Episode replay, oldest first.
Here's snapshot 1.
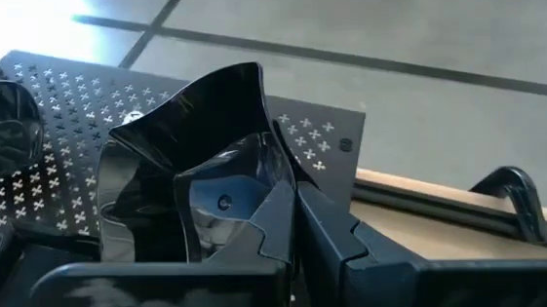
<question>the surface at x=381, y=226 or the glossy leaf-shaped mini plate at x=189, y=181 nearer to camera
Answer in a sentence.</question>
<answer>Of the two, the surface at x=381, y=226 and the glossy leaf-shaped mini plate at x=189, y=181, the one nearest the camera is the glossy leaf-shaped mini plate at x=189, y=181.</answer>
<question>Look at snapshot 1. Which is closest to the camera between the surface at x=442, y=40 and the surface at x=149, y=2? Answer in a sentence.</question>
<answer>Of the surface at x=149, y=2 and the surface at x=442, y=40, the one nearer the lens is the surface at x=442, y=40.</answer>
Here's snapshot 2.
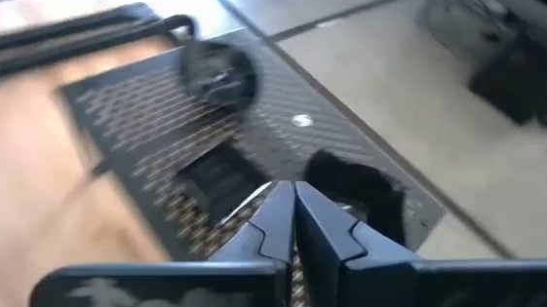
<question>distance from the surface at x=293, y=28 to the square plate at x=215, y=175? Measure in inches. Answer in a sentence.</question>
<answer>The distance of the surface at x=293, y=28 from the square plate at x=215, y=175 is about 84.4 inches.</answer>
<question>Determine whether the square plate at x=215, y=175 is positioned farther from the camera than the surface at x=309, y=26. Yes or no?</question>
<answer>No.</answer>
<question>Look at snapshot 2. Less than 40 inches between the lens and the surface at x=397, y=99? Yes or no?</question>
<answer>No.</answer>
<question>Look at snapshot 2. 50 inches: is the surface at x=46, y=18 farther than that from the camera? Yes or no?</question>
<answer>No.</answer>
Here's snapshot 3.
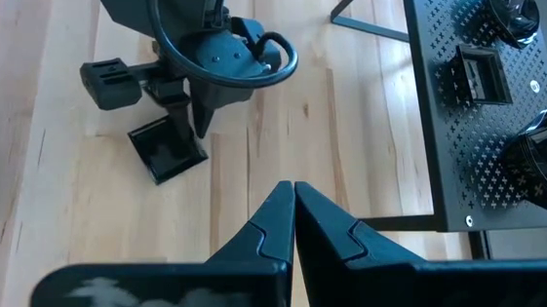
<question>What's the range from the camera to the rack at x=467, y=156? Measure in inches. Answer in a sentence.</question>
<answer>The rack at x=467, y=156 lies at roughly 12.1 inches from the camera.</answer>
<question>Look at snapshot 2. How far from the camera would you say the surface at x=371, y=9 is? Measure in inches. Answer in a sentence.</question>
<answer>The surface at x=371, y=9 is at a depth of 104.1 inches.</answer>
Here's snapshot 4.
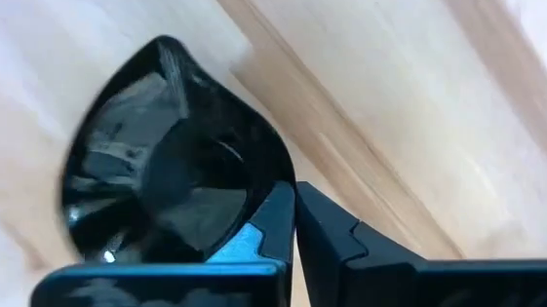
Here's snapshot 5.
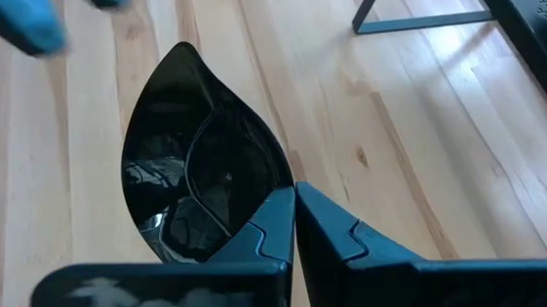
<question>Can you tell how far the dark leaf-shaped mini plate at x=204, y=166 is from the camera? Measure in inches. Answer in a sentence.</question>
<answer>Along the camera's viewing axis, the dark leaf-shaped mini plate at x=204, y=166 is 5.1 inches out.</answer>
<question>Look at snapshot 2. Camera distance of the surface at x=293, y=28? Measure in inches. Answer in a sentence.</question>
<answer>From the lens, the surface at x=293, y=28 is about 86.8 inches away.</answer>
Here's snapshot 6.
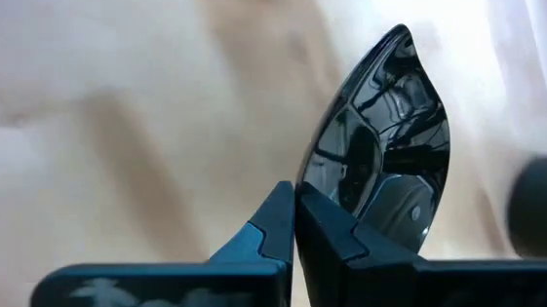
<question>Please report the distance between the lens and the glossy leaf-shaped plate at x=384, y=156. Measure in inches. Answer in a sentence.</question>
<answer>Along the camera's viewing axis, the glossy leaf-shaped plate at x=384, y=156 is 4.9 inches out.</answer>
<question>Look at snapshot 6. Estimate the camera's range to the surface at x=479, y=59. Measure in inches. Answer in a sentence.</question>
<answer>From where the picture was taken, the surface at x=479, y=59 is about 8.0 inches away.</answer>
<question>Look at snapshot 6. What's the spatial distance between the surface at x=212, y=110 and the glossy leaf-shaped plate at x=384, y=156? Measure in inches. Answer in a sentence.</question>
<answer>The 3D distance between the surface at x=212, y=110 and the glossy leaf-shaped plate at x=384, y=156 comes to 3.0 inches.</answer>
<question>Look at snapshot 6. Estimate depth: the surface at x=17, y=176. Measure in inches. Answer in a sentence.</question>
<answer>Along the camera's viewing axis, the surface at x=17, y=176 is 4.5 inches out.</answer>
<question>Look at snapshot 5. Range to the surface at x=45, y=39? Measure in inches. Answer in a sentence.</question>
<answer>The camera's distance to the surface at x=45, y=39 comes out to 3.1 inches.</answer>
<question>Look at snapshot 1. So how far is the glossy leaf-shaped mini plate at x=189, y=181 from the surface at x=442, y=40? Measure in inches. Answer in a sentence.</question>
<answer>From the glossy leaf-shaped mini plate at x=189, y=181 to the surface at x=442, y=40 it is 73.2 inches.</answer>
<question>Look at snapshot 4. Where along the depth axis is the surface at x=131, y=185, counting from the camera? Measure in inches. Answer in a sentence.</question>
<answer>The camera is separated from the surface at x=131, y=185 by 5.2 inches.</answer>
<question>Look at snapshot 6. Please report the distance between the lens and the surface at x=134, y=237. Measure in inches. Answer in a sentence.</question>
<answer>Relative to the camera, the surface at x=134, y=237 sits at a depth of 5.2 inches.</answer>
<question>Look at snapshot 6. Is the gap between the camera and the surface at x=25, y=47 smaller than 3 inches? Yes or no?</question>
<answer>No.</answer>
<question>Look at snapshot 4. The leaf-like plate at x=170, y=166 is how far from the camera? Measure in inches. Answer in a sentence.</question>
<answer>Along the camera's viewing axis, the leaf-like plate at x=170, y=166 is 5.1 inches out.</answer>
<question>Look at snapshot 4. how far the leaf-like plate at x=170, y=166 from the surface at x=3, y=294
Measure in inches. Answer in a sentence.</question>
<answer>In the real scene, the leaf-like plate at x=170, y=166 and the surface at x=3, y=294 are separated by 4.0 inches, point to point.</answer>
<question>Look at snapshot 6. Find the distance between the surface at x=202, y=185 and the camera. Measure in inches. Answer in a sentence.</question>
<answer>The surface at x=202, y=185 appears at a camera distance of 5.6 inches.</answer>
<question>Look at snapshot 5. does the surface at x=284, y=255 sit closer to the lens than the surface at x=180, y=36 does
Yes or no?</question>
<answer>Yes.</answer>
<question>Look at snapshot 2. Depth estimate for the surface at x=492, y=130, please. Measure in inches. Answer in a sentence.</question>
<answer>The camera is separated from the surface at x=492, y=130 by 82.1 inches.</answer>
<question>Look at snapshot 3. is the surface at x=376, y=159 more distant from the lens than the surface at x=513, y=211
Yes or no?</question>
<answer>Yes.</answer>
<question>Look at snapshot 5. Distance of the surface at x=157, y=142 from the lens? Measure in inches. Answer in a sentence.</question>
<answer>The distance from the camera to the surface at x=157, y=142 is 5.2 inches.</answer>
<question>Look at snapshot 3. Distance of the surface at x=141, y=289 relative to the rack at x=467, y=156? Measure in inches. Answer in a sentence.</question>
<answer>The 3D distance between the rack at x=467, y=156 and the surface at x=141, y=289 comes to 13.3 inches.</answer>
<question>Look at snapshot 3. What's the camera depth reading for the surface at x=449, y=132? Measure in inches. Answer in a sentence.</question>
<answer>Looking through the camera, the surface at x=449, y=132 is about 12.0 inches away.</answer>
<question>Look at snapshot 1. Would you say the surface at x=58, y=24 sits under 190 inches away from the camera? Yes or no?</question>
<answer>Yes.</answer>
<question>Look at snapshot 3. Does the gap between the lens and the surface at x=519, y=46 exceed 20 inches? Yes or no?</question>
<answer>No.</answer>
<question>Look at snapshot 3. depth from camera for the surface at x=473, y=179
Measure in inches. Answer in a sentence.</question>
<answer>Measured from the camera, the surface at x=473, y=179 is 11.9 inches away.</answer>
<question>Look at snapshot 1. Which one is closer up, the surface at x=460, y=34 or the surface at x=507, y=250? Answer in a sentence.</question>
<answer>Between the surface at x=460, y=34 and the surface at x=507, y=250, the one that comes first in depth is the surface at x=507, y=250.</answer>
